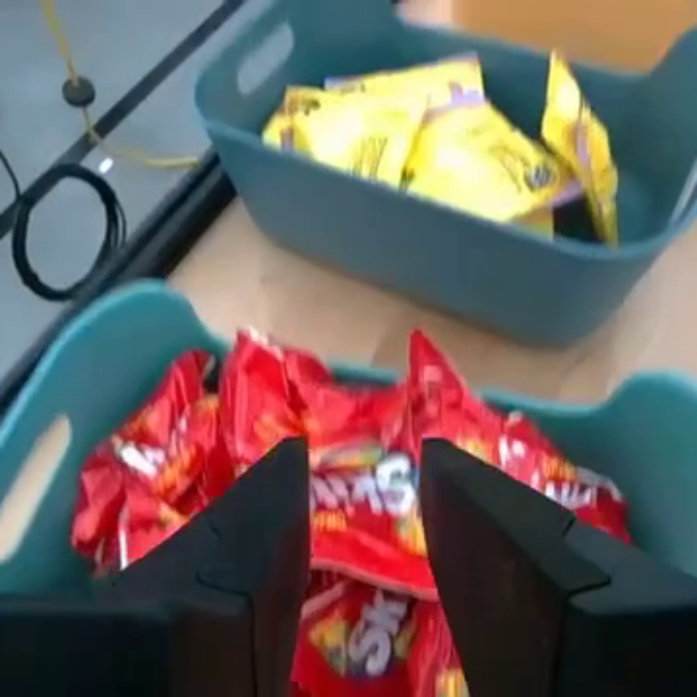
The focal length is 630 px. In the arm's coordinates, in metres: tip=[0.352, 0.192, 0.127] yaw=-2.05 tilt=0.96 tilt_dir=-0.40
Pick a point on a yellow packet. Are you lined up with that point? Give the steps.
Yellow packet: at (574, 132)
Going straight down, the gripper lands at: (384, 548)
Error right in the picture ≈ 0.086 m
Error up in the picture ≈ 0.171 m
Picture right, in the arm's axes = (cos(yaw), sin(yaw)) = (cos(-2.05), sin(-2.05)) = (-0.461, -0.887)
Picture up, in the arm's axes = (-sin(yaw), cos(yaw)) = (0.887, -0.461)
Move = error right * picture right + error up * picture up = 0.086 * (-0.461, -0.887) + 0.171 * (0.887, -0.461) = (0.112, -0.155) m
Target = tip + move = (0.352, 0.192) + (0.112, -0.155) = (0.464, 0.037) m
Distance to move = sqrt(0.112^2 + (-0.155)^2) = 0.191 m
Lined up (within 0.02 m)? 0.191 >= 0.02, so no
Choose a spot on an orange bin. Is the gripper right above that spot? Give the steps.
Orange bin: at (612, 31)
Going straight down, the gripper lands at: (384, 548)
Error right in the picture ≈ 0.133 m
Error up in the picture ≈ 0.272 m
Picture right, in the arm's axes = (cos(yaw), sin(yaw)) = (cos(-2.05), sin(-2.05)) = (-0.461, -0.887)
Picture up, in the arm's axes = (-sin(yaw), cos(yaw)) = (0.887, -0.461)
Move = error right * picture right + error up * picture up = 0.133 * (-0.461, -0.887) + 0.272 * (0.887, -0.461) = (0.180, -0.243) m
Target = tip + move = (0.352, 0.192) + (0.180, -0.243) = (0.532, -0.051) m
Distance to move = sqrt(0.180^2 + (-0.243)^2) = 0.302 m
Lined up (within 0.02 m)? 0.302 >= 0.02, so no
